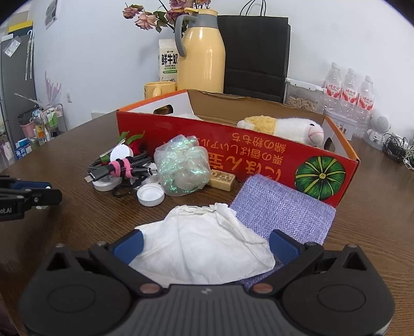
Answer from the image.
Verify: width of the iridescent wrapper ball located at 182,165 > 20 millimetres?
yes

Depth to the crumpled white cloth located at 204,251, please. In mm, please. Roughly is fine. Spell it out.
one hundred twenty-two millimetres

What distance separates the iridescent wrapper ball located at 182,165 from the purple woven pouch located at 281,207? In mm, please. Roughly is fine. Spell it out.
one hundred two millimetres

